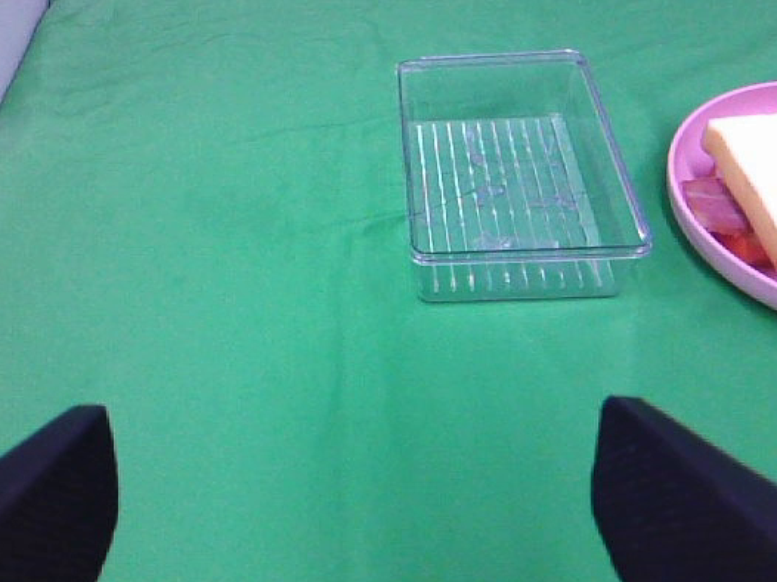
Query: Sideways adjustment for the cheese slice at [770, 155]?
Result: 25.6 cm right, approximately.
